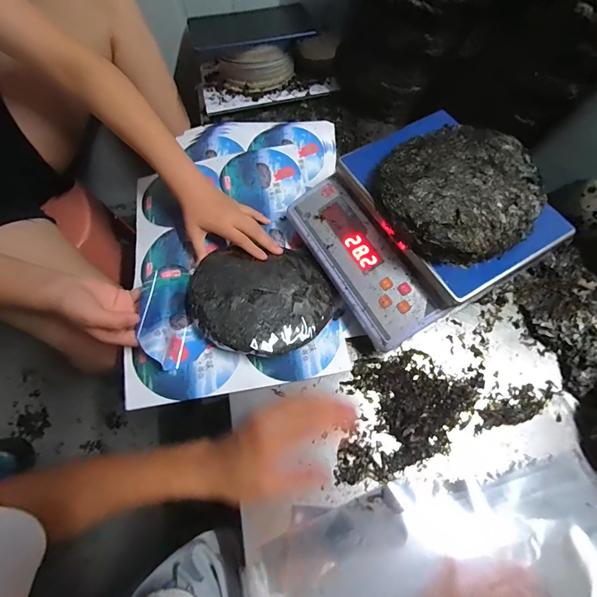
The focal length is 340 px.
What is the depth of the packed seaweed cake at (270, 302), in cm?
49.8
